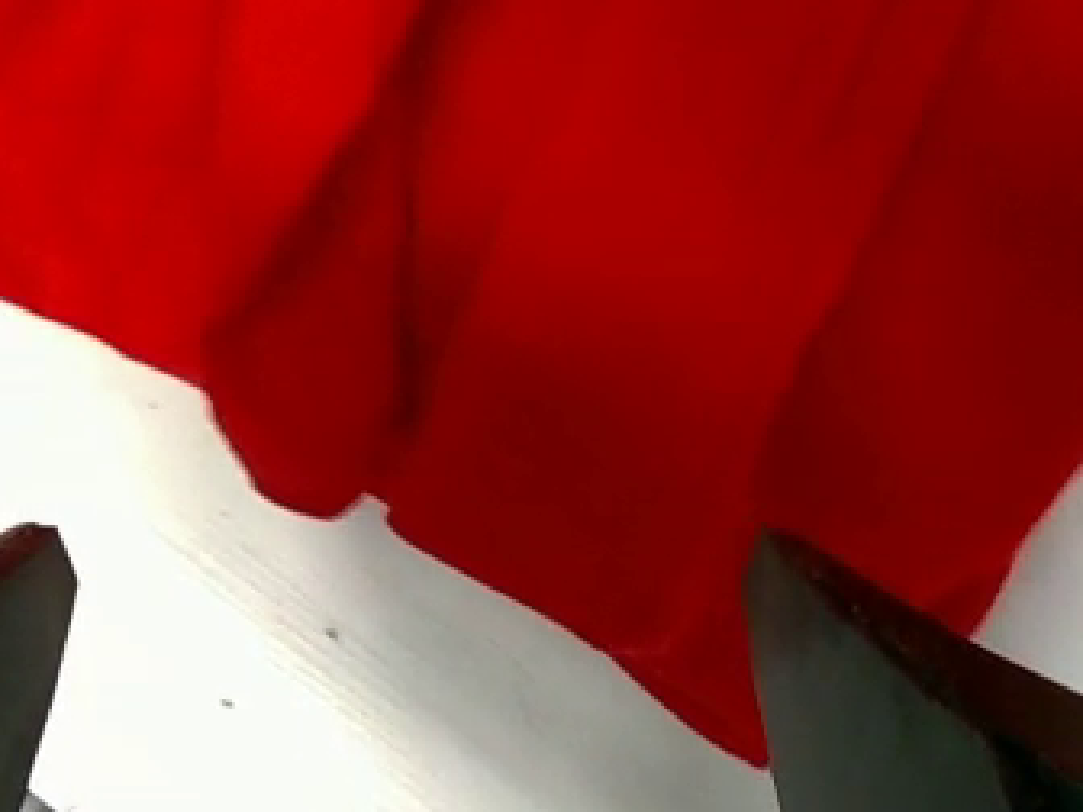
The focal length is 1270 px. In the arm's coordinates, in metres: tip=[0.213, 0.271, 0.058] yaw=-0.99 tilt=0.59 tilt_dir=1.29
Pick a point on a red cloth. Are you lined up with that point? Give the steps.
Red cloth: at (662, 91)
Where the gripper would land: (520, 431)
Error right in the image ~ 0.017 m
Error up in the image ~ 0.049 m
Image right, in the arm's axes = (cos(yaw), sin(yaw)) = (cos(-0.99), sin(-0.99)) = (0.549, -0.836)
Image up, in the arm's axes = (-sin(yaw), cos(yaw)) = (0.836, 0.549)
Move = error right * image right + error up * image up = 0.017 * (0.549, -0.836) + 0.049 * (0.836, 0.549) = (0.050, 0.013) m
Target = tip + move = (0.213, 0.271) + (0.050, 0.013) = (0.263, 0.284) m
Length of the move = sqrt(0.050**2 + 0.013**2) = 0.052 m
Lined up (within 0.02 m)? 0.052 >= 0.02, so no
